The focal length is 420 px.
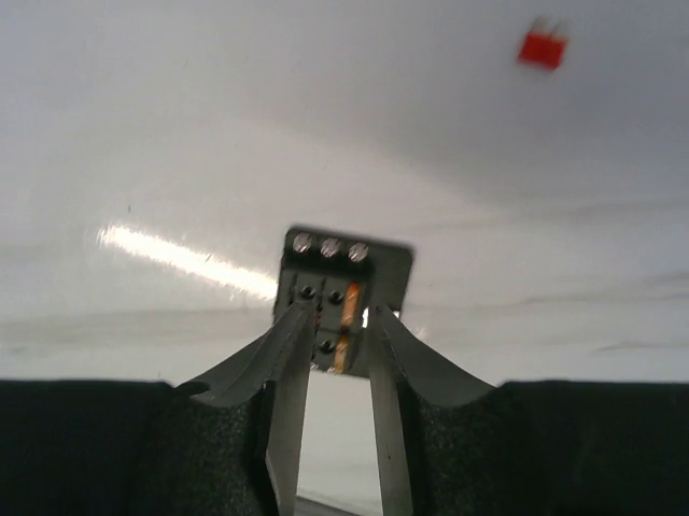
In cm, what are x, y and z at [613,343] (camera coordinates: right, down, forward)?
(15.7, 4.9, 24.7)

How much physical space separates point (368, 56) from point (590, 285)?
17.2cm

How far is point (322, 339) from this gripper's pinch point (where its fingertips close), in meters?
0.087

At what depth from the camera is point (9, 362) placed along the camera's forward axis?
273mm

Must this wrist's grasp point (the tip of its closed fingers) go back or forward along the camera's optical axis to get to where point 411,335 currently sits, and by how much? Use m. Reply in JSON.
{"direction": "back", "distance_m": 0.041}

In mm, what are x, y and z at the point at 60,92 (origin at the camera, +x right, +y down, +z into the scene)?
(-146, -85, 212)

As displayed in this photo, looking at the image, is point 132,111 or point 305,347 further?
point 132,111

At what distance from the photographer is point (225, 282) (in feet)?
0.803

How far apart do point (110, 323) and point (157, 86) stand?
0.472 ft

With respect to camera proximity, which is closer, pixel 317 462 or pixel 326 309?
pixel 326 309

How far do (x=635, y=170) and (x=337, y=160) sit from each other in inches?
5.98

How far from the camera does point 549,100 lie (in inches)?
8.01

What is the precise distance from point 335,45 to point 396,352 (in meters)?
0.161

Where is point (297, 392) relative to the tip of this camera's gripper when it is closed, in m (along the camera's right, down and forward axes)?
(-0.007, 0.016, -0.041)

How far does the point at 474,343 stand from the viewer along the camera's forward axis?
0.824 ft

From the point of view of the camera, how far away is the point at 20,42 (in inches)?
8.08

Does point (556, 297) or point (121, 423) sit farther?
point (556, 297)

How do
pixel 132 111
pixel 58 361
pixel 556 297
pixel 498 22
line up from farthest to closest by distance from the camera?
pixel 58 361
pixel 556 297
pixel 132 111
pixel 498 22

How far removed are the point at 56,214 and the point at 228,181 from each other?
0.102 metres

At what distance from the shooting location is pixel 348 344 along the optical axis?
0.232 meters

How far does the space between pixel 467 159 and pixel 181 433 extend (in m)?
0.203

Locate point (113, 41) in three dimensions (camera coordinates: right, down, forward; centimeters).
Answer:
(-11.4, -10.6, 20.3)

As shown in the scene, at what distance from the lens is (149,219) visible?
0.234 meters

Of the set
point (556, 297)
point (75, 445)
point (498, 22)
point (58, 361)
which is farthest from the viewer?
point (58, 361)

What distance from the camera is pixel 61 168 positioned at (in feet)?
0.741

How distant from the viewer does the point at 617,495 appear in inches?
1.14

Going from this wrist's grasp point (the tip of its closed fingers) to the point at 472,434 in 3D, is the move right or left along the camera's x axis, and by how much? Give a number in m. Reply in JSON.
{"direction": "right", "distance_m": 0.018}
